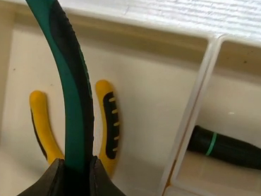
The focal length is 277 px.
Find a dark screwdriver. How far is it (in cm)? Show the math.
Pixel: (245, 156)
Endpoints: (251, 168), (257, 147)
Size in pixels = √((257 - 251)² + (168 - 147)²) = 22 px
Actual size ≈ 1.3 cm
Distance from the camera = focal length × actual size / size in pixels = 277 × 1.3 / 22 = 16.4 cm
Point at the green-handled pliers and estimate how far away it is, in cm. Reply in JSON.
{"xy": [70, 68], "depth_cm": 12.1}
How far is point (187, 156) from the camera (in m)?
0.18
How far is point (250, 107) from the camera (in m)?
0.18
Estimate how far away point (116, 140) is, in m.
0.21
